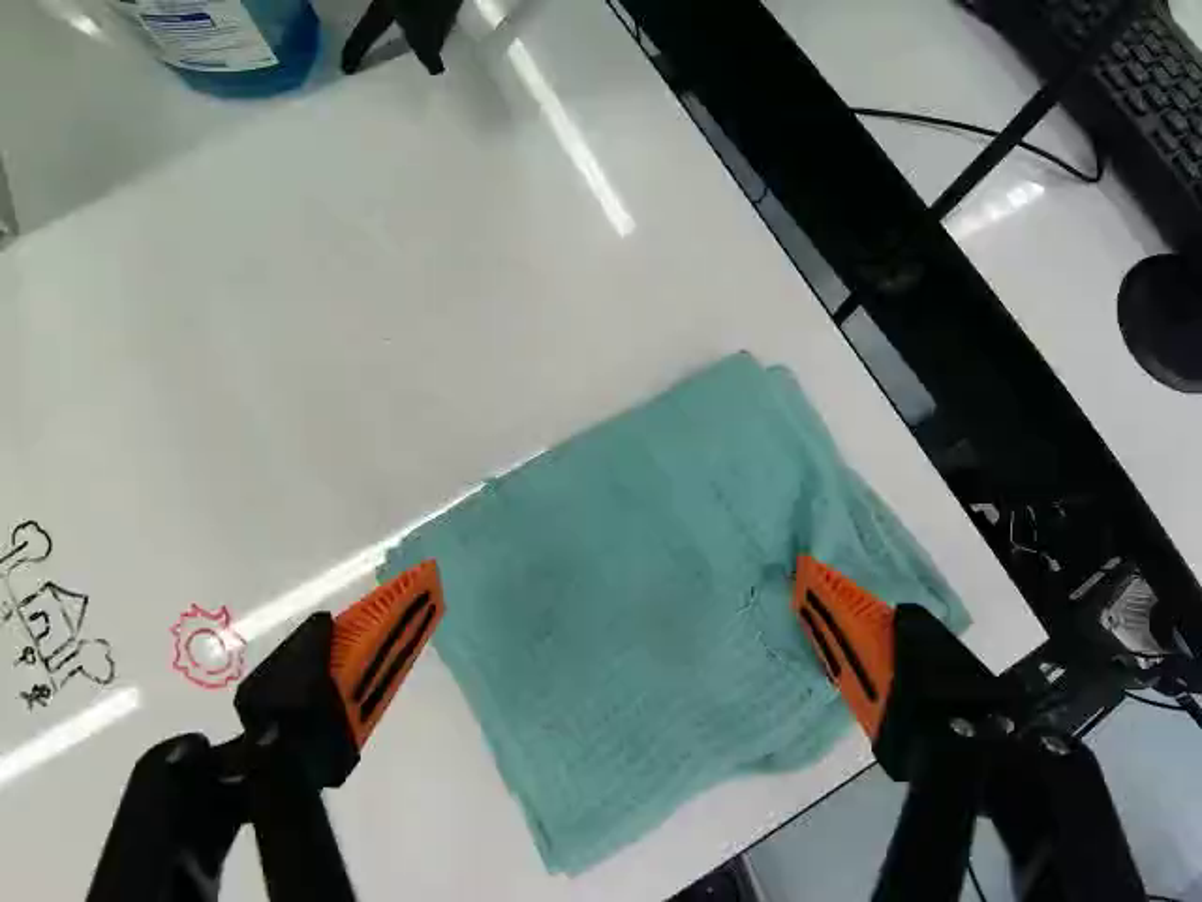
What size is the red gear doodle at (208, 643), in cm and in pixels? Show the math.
Physical span ~ 4.3 cm
Edge pixels: (208, 609), (208, 688)
Span in pixels = 688 - 609 = 79 px
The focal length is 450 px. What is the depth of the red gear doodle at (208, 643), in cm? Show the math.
Depth = focal length * physical span / span in pixels = 450 * 4.3 / 79 = 24.5 cm
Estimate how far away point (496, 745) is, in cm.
23.5
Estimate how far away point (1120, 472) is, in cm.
25.8
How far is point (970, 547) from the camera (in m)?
0.25
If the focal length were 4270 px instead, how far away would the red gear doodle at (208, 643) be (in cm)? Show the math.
Depth = focal length * physical span / span in pixels = 4270 * 4.3 / 79 = 232.4 cm
